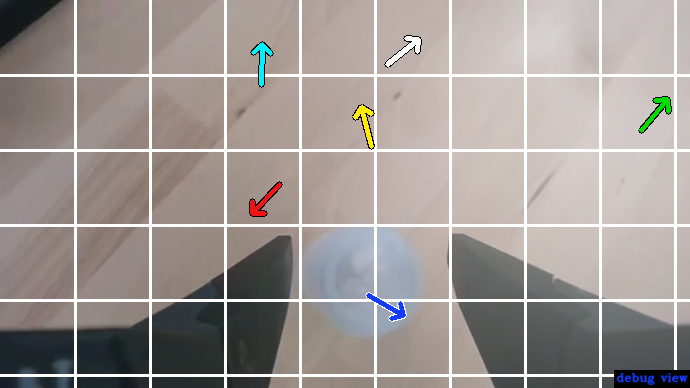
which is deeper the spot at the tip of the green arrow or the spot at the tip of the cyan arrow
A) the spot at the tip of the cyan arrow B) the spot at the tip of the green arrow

B)

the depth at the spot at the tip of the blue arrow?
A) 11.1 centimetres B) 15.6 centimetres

B)

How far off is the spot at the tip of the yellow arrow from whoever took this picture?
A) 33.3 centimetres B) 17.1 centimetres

B)

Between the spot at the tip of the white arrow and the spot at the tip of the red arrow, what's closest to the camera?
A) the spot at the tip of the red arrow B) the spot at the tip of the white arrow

A)

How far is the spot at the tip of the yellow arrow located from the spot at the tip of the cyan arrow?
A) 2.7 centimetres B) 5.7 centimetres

B)

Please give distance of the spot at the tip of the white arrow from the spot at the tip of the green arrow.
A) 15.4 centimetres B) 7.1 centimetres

A)

